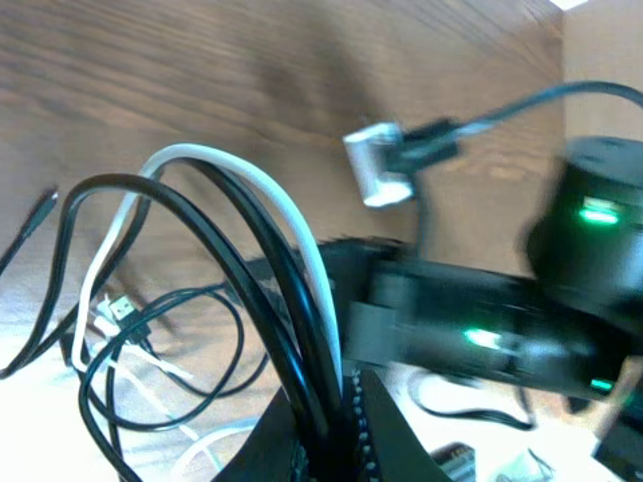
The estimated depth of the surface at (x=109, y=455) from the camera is 334 millimetres.
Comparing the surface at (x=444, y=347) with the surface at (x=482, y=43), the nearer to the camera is the surface at (x=444, y=347).
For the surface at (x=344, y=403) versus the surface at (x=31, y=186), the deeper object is the surface at (x=31, y=186).
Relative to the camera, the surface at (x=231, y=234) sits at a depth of 393 millimetres.
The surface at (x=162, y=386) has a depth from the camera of 361 millimetres.
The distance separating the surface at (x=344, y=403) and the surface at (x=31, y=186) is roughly 316 millimetres.
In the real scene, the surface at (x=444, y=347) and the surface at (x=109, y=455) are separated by 279 millimetres, point to point.
